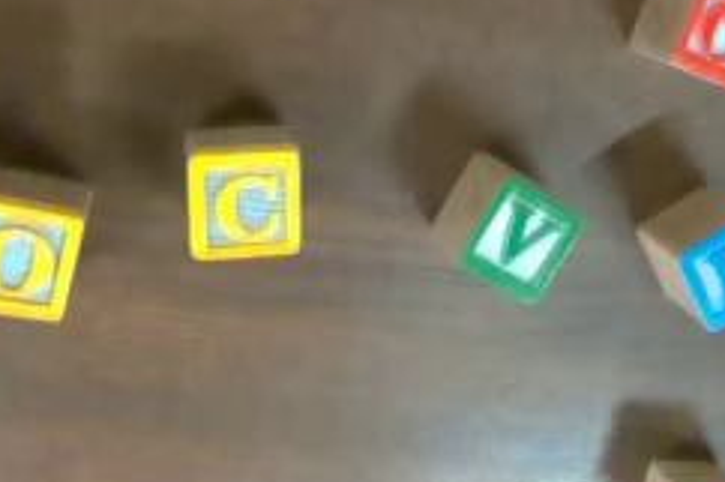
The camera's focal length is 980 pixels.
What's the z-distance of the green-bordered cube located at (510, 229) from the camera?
approx. 287 mm
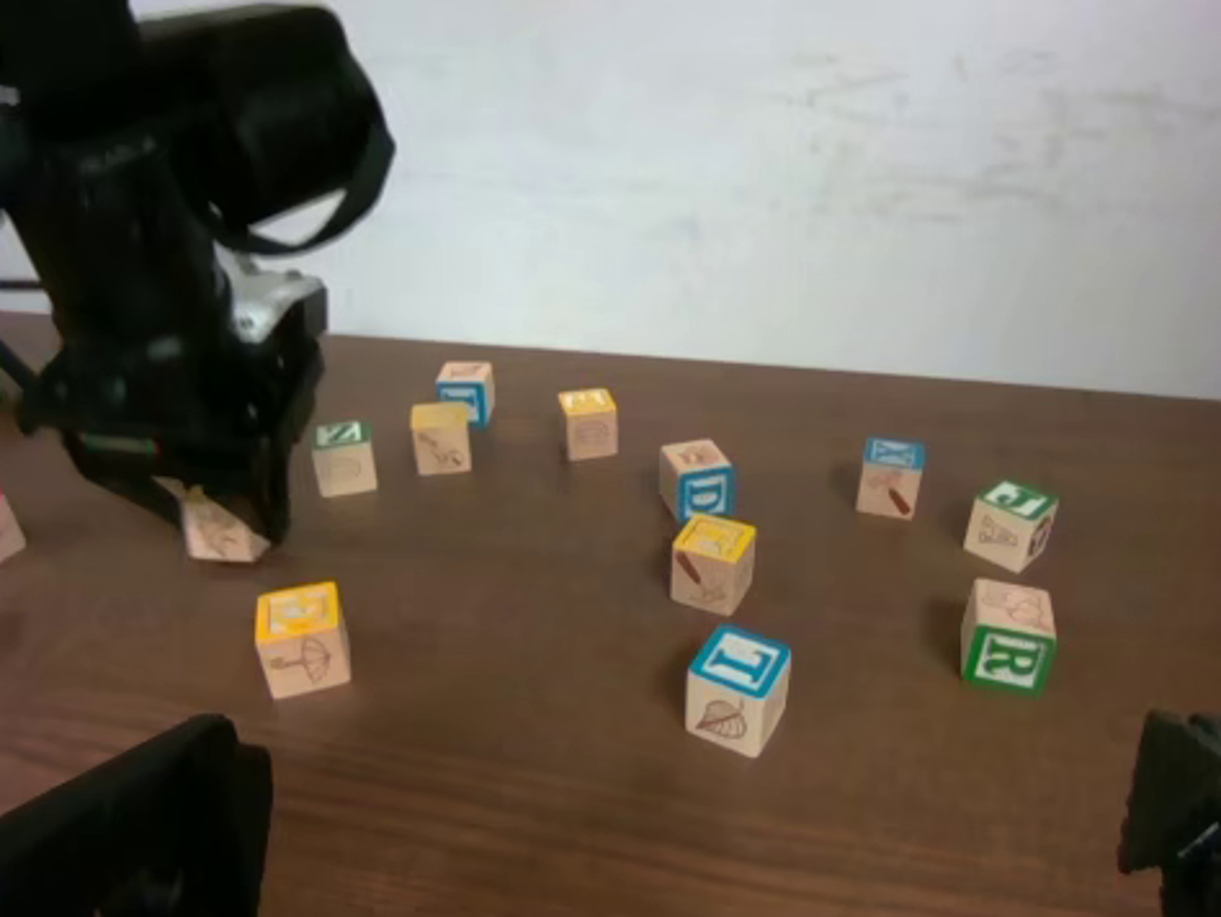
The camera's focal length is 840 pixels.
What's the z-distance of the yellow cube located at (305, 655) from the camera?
approx. 324 mm
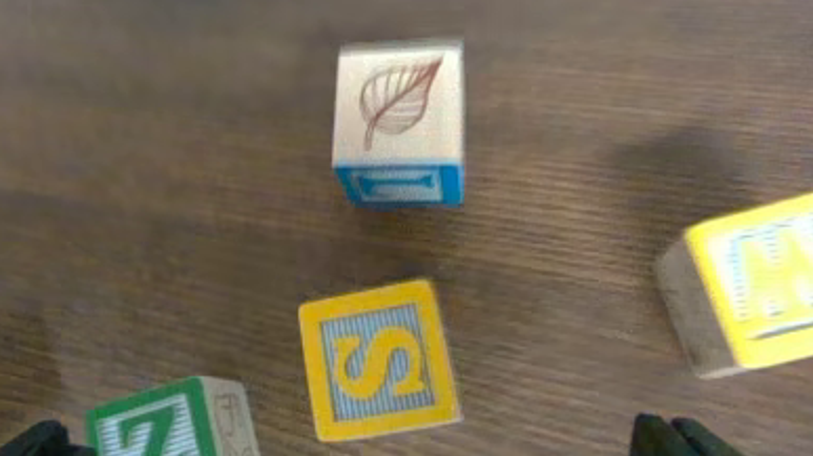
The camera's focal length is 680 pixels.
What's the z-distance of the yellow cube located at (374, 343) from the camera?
approx. 148 mm
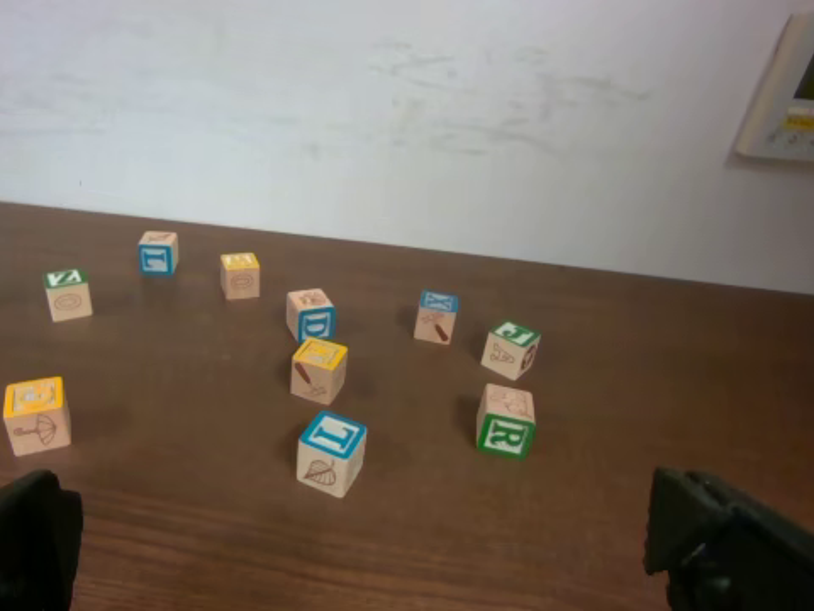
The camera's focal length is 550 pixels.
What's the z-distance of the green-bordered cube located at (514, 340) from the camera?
approx. 420 mm
